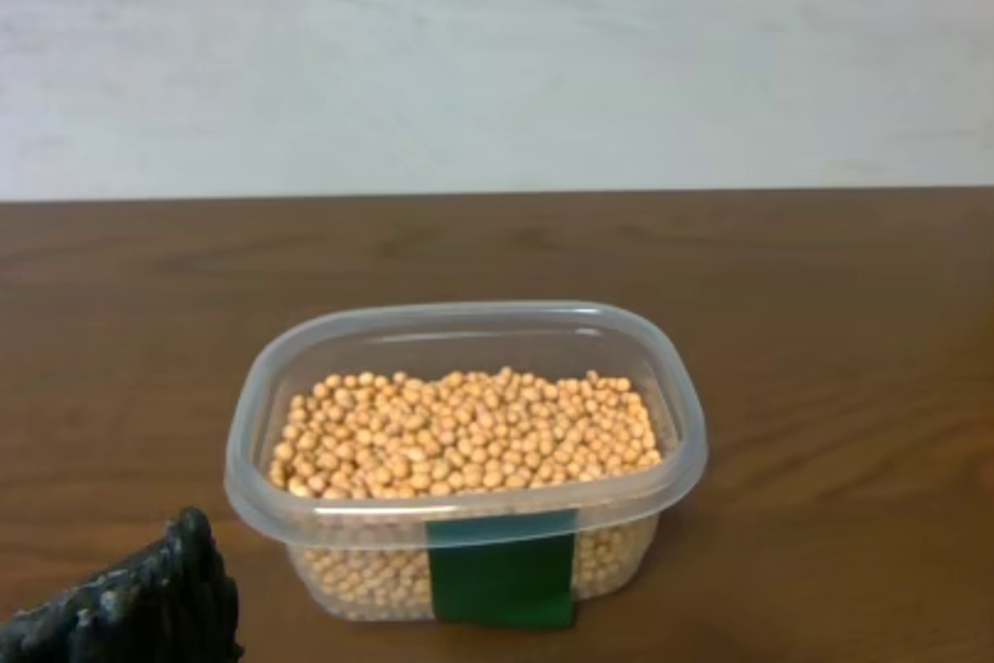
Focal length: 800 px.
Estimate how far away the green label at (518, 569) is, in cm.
25.7
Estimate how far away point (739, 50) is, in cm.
58.9
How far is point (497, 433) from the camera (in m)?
0.279
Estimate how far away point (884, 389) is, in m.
0.418
